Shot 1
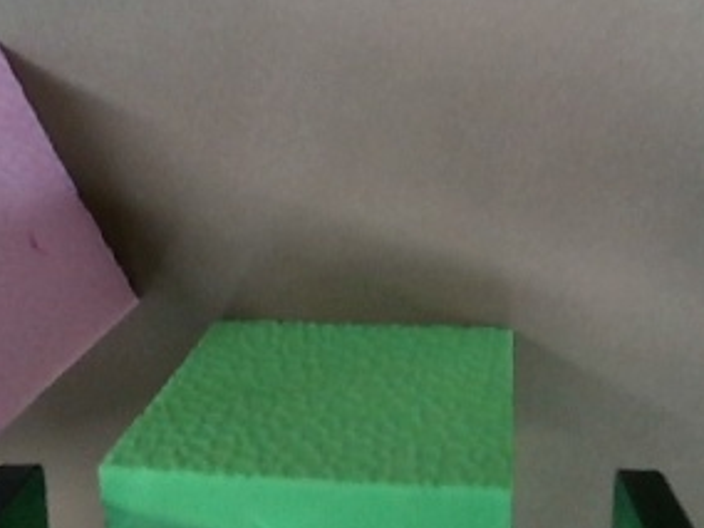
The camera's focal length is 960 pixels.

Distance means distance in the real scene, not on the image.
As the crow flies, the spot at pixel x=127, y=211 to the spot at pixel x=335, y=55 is 0.05 metres.
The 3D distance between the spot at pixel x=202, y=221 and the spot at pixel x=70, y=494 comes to 0.07 metres.
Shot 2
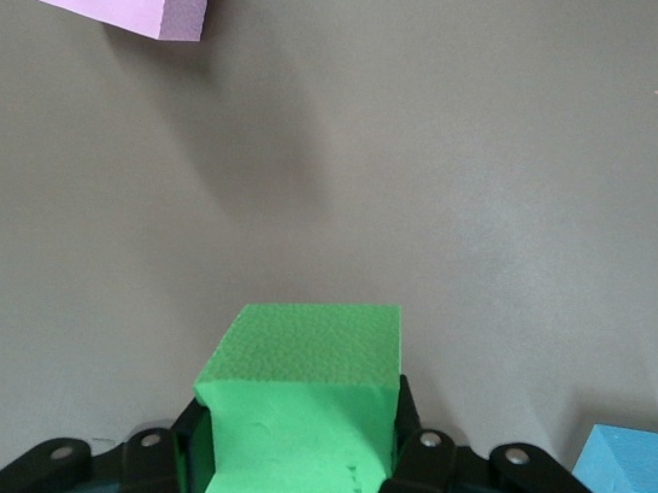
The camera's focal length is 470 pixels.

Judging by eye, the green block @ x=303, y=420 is 0.13 metres from the camera.
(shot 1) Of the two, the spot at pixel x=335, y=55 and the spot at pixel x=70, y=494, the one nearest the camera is the spot at pixel x=335, y=55.
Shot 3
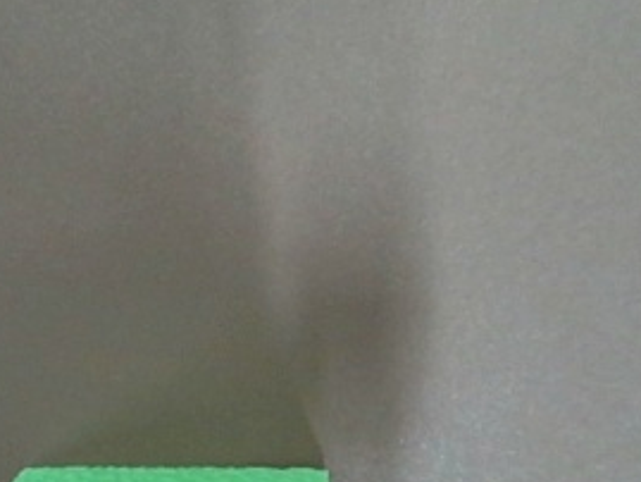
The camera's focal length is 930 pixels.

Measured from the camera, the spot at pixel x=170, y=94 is 0.17 metres away.
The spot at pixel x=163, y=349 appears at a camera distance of 0.17 metres.
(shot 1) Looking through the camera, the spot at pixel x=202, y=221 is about 0.19 metres away.
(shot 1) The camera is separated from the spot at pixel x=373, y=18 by 0.18 metres.
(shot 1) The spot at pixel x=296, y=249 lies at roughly 0.19 metres from the camera.
